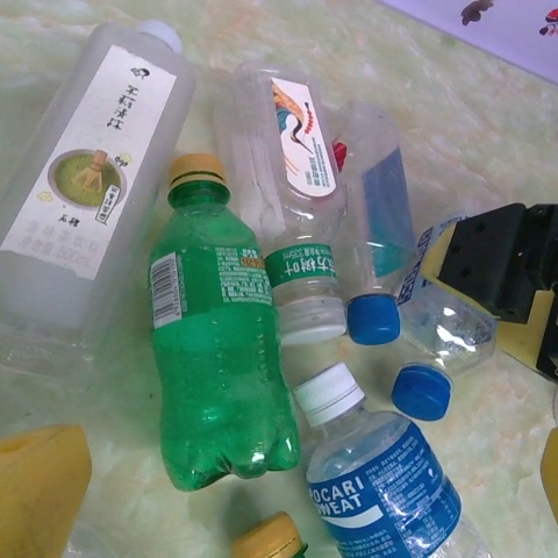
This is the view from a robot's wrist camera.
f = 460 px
Suppose the fingers open to 0.098m. Is the green bottle at column 216, row 360 too wide to slip between them? -> no
Seen from the wrist camera, is moving the green bottle at column 216, row 360 toward the blue-labelled bottle at column 385, row 494 a move to the right or to the left? -> right
In the wrist camera image, which vertical direction is the blue-labelled bottle at column 385, row 494 from the green bottle at column 216, row 360? Reply with down or up. -> down
